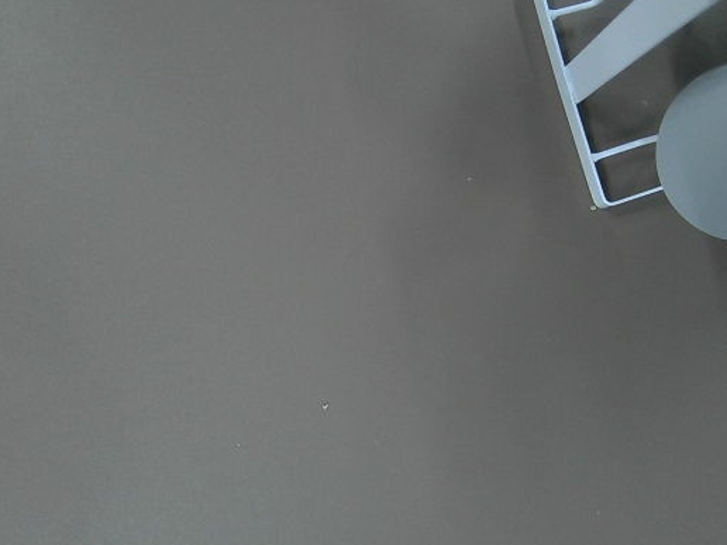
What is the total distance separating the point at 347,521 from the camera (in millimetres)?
356

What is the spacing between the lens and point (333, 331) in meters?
0.356

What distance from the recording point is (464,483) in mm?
356

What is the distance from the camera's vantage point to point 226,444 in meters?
0.356

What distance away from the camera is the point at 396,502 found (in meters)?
0.356

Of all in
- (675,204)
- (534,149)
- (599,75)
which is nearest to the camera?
(675,204)

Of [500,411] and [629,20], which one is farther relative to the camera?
[500,411]

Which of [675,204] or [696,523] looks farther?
[696,523]

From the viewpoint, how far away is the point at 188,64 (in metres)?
0.356

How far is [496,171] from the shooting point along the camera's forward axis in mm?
356

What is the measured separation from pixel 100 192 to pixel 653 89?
30.3 centimetres

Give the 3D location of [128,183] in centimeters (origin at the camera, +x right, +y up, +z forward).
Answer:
(-12.5, 4.7, 35.6)

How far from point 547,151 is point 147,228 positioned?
8.64 inches

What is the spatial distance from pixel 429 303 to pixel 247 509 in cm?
15.0

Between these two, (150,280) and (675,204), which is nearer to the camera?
(675,204)

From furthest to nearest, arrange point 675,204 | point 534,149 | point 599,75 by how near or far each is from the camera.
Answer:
point 534,149 → point 599,75 → point 675,204

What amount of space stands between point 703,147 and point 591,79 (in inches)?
3.78

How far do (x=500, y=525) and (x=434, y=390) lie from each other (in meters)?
0.085

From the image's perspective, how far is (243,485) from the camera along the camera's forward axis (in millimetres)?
357

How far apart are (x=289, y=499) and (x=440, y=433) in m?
0.090

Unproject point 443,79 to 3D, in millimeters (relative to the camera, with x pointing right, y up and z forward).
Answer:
(43, 104, 355)

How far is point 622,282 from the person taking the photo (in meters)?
0.355

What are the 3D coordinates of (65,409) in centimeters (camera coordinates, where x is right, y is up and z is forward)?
(-16.1, -7.4, 35.7)
